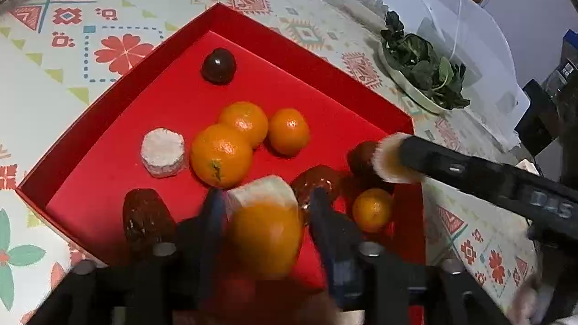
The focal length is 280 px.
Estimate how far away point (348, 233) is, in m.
0.09
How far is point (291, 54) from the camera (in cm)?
26.5
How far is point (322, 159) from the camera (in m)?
0.23
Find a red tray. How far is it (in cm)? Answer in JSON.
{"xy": [80, 182], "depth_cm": 13.0}
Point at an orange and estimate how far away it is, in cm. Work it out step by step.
Position in the image: (220, 159)
Opposite edges: (196, 137), (244, 175)
Apparent size = √((244 - 196)² + (175 - 137)²) = 61 px
Actual size ≈ 3.5 cm
Depth = focal length · actual size / apparent size = 280 · 3.5 / 61 = 16.1 cm
